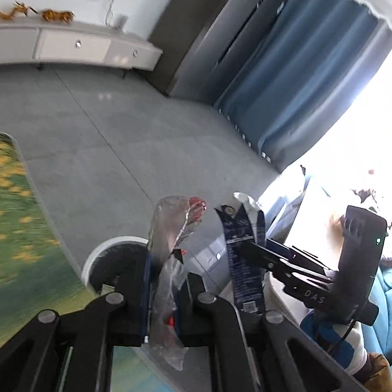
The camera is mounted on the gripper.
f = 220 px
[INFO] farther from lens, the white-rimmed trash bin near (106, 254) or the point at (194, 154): the point at (194, 154)
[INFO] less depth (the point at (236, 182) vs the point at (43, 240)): the point at (43, 240)
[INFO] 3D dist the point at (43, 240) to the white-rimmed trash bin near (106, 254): 0.28 metres
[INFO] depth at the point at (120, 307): 0.07 metres
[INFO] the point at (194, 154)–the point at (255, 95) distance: 1.29 metres
